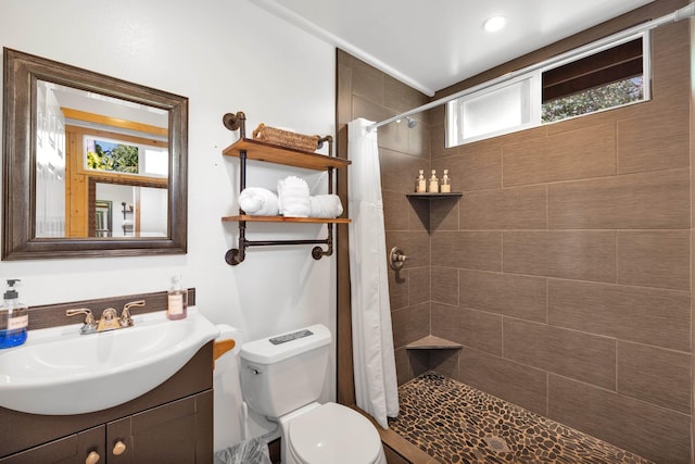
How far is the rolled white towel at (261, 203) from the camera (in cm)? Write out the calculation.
Edges: (237, 201), (278, 201)
Real span ≈ 17.9 cm
Apparent span = 278 − 237 = 41 px
Focal length ≈ 310 px
Distance = focal length × real span / apparent span = 310 × 17.9 / 41 = 135.3 cm
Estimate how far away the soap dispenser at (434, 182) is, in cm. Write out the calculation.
Edges: (433, 169), (433, 193)
Real span ≈ 18.5 cm
Apparent span = 193 − 169 = 24 px
Distance = focal length × real span / apparent span = 310 × 18.5 / 24 = 239.0 cm
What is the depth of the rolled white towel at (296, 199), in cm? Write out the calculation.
Edges: (294, 176), (294, 217)
Real span ≈ 19.3 cm
Apparent span = 217 − 176 = 41 px
Distance = focal length × real span / apparent span = 310 × 19.3 / 41 = 145.9 cm
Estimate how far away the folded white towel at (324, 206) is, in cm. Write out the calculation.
Edges: (310, 206), (342, 206)
Real span ≈ 16.5 cm
Apparent span = 342 − 310 = 32 px
Distance = focal length × real span / apparent span = 310 × 16.5 / 32 = 159.8 cm
